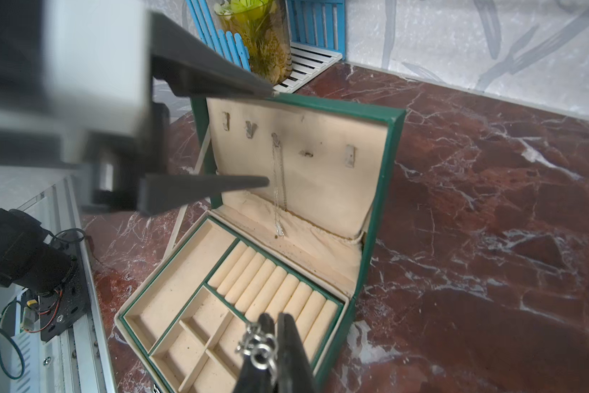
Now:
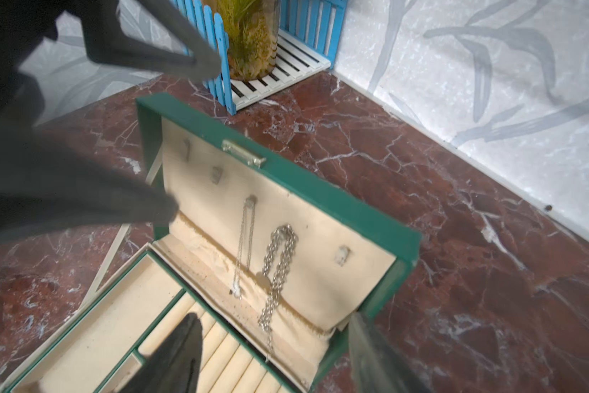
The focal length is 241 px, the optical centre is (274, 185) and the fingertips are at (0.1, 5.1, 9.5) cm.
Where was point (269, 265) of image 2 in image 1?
[300, 194]
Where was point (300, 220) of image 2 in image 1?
[315, 139]
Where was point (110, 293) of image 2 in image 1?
[183, 249]
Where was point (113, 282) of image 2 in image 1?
[184, 241]
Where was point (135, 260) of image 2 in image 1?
[198, 223]
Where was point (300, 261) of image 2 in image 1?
[323, 180]
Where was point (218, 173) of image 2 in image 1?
[250, 127]
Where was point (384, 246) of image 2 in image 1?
[376, 121]
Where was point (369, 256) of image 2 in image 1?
[371, 142]
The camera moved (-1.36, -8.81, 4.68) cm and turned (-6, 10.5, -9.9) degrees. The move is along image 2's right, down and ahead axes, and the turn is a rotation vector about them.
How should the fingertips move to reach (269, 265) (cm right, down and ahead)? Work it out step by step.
In image 1: (300, 194)
Lens distortion: small
With the camera's turn undone = (300, 194) rotated by (6, -10.5, 9.9) degrees = (256, 169)
Parallax in y = 169 − 265 = -96 px
Pixels from centre = 169 − 185 = -16 px
Depth = (focal length × move down − pixels from centre × move ahead) ÷ parallax = (241 × (-8.81) − (-16) × 4.68) ÷ (-96) = (-2123.21 − (-74.88)) ÷ (-96) = -2048.33 ÷ (-96) = 21.3 cm
Right of the camera ≈ -0.4 cm
Down from the camera ≈ 6.6 cm
From the fingertips = (right, down, depth) − fingertips = (-0.4, 6.6, 21.3) − (0.1, 5.1, 9.5) = (-0.5, 1.5, 11.8) cm
Is that point where the fingertips would close? no
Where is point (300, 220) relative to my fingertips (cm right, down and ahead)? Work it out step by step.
In image 1: (315, 139)
Lens distortion: small
With the camera's turn undone = (315, 139) rotated by (6, -10.5, 9.9) degrees = (281, 117)
Parallax in y = 117 − 220 = -103 px
Pixels from centre = 117 − 185 = -68 px
Depth = (focal length × move down − pixels from centre × move ahead) ÷ parallax = (241 × (-8.81) − (-68) × 4.68) ÷ (-103) = (-2123.21 − (-318.24)) ÷ (-103) = -1804.97 ÷ (-103) = 17.5 cm
Right of the camera = (x − centre x) × depth ÷ focal length = (300 − 274) × 17.5 ÷ 241 = 1.9 cm
Down from the camera = (y − centre y) × depth ÷ focal length = (220 − 185) × 17.5 ÷ 241 = 2.5 cm
From the fingertips = (right, down, depth) − fingertips = (1.9, 2.5, 17.5) − (0.1, 5.1, 9.5) = (1.8, -2.6, 8.0) cm
Is that point where the fingertips would close? no
